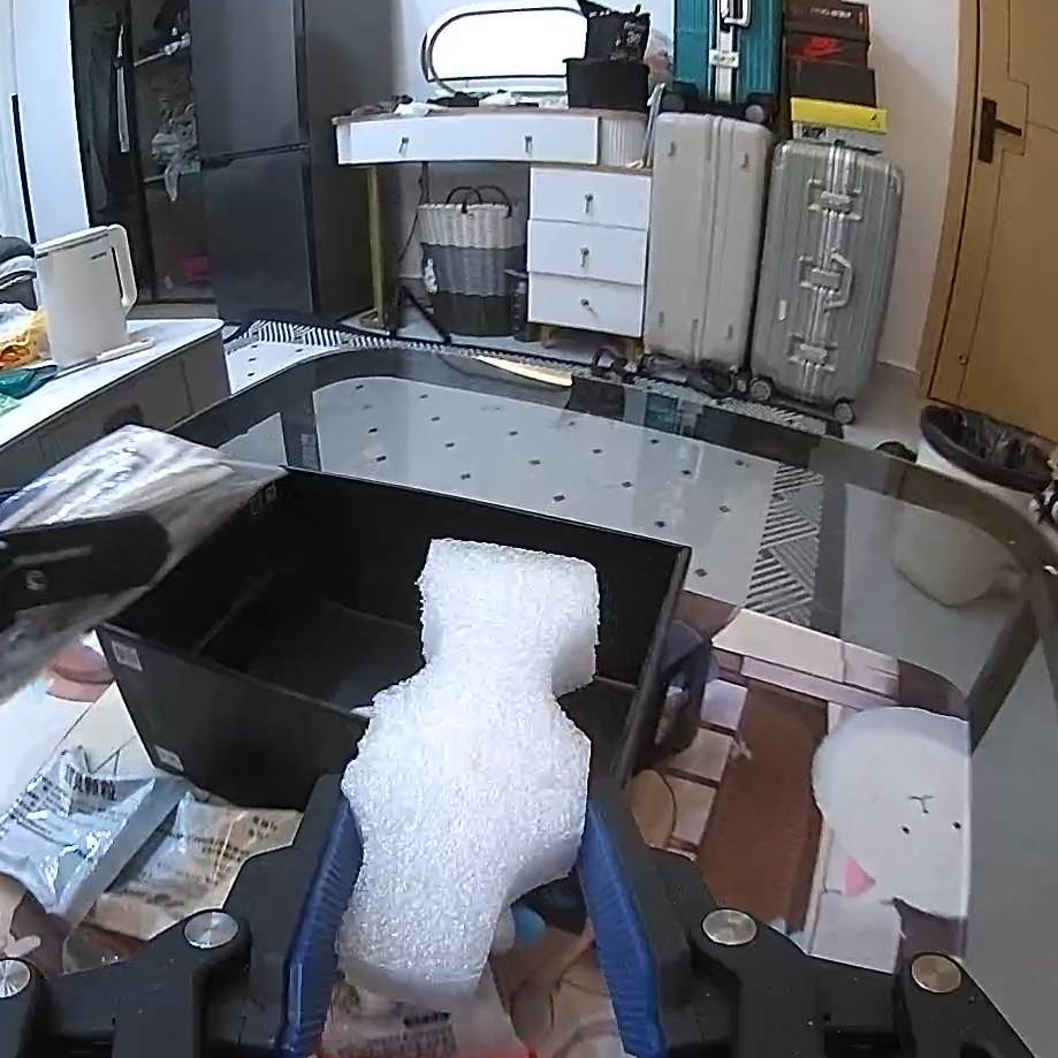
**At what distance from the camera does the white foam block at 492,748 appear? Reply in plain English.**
116 mm, roughly.

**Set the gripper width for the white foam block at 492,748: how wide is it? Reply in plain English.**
My estimate is 39 mm.

